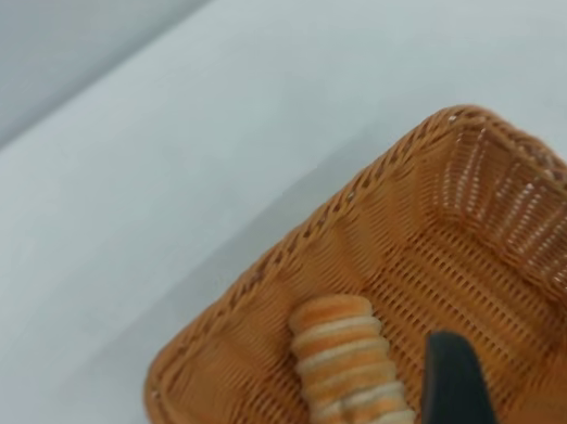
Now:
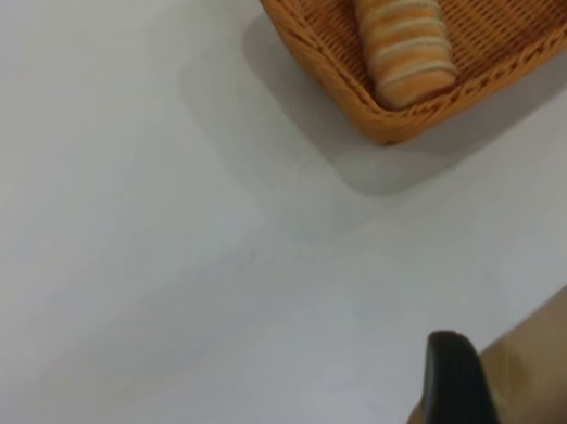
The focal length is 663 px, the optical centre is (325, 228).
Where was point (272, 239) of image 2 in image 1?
out of view
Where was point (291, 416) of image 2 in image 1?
out of view
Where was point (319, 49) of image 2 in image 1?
out of view
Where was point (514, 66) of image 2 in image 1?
out of view
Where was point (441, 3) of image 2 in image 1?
[400, 344]
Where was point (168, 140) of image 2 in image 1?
out of view
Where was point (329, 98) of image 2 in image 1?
out of view
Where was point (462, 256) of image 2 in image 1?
out of view
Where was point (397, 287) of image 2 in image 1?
out of view
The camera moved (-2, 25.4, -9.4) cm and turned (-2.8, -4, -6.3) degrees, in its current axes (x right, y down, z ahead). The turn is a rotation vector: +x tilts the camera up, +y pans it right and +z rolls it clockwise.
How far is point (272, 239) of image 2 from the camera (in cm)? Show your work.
Same point in image 1: out of view, so can't triangulate
Depth by eye ≈ 48.8 cm
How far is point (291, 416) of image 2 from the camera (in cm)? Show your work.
Same point in image 1: out of view, so can't triangulate
Depth by eye ≈ 43.8 cm
